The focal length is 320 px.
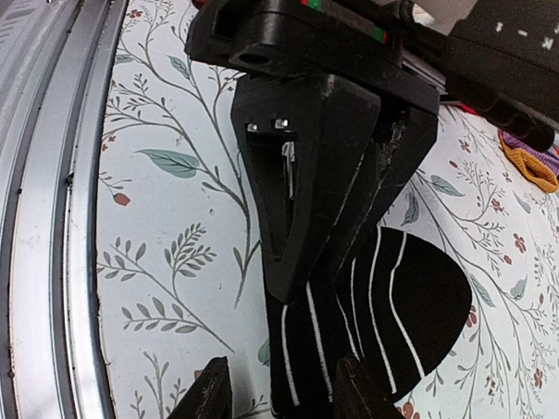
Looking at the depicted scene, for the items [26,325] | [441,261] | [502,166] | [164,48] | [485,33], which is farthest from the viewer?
[502,166]

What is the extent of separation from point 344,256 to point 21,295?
134 mm

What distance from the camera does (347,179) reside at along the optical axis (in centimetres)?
8.9

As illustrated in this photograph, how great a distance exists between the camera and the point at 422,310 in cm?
12.9

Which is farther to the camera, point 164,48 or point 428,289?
point 164,48

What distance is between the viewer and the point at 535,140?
0.06 meters

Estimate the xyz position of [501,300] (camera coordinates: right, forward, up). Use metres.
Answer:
(0.144, 0.164, -0.059)

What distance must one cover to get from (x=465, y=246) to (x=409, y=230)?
0.05m

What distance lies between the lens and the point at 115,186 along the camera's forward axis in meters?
0.14

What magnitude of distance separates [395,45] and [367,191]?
4.7 centimetres

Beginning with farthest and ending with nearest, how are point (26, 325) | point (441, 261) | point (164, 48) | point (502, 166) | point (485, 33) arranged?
point (502, 166)
point (164, 48)
point (441, 261)
point (26, 325)
point (485, 33)

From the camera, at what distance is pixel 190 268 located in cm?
12.9

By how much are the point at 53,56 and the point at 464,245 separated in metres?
0.31

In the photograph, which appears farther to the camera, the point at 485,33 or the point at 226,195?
the point at 226,195

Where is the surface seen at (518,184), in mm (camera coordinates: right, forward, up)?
(222, 234, 23)

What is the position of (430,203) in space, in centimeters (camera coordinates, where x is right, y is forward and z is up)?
(9.6, 18.5, 0.3)

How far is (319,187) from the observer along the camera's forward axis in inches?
3.43

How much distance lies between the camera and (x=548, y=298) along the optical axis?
7.05 inches

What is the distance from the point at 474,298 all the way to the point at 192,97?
20.8 centimetres

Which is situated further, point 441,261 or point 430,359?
point 441,261

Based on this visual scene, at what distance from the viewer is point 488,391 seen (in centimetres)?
13.2

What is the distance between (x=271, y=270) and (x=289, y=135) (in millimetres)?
50

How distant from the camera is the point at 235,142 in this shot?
16.7 cm
